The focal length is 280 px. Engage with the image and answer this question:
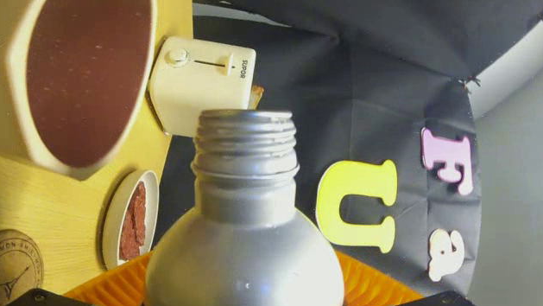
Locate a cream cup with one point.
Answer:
(26, 55)

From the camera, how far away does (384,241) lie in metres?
0.78

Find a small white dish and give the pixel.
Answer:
(131, 219)

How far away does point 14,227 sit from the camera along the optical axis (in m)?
0.15

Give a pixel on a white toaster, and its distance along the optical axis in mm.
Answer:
(203, 83), 383 mm

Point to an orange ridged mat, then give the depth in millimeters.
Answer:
[112,289], 84 millimeters

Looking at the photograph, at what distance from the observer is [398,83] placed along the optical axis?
3.452 feet

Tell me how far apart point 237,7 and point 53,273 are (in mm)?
1009

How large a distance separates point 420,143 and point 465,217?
42.9 centimetres

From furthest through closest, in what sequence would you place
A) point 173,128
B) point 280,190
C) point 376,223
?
point 376,223 > point 173,128 > point 280,190

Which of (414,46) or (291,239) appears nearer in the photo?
(291,239)

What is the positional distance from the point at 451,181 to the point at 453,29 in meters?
0.75

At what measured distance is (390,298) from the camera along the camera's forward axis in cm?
8.5

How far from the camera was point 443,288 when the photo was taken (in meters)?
0.80

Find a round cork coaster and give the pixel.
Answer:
[3,270]

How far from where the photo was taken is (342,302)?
8.5cm

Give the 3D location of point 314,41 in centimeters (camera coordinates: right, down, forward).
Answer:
(17.3, -48.0, 98.7)

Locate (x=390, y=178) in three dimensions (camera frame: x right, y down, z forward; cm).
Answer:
(39.1, 9.9, 86.8)

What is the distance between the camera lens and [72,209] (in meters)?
0.26

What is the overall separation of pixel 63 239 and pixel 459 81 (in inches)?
68.58

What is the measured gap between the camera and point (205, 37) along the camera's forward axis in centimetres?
86.5

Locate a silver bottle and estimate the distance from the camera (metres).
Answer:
[243, 264], 0.072 metres

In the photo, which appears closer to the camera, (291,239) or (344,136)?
(291,239)
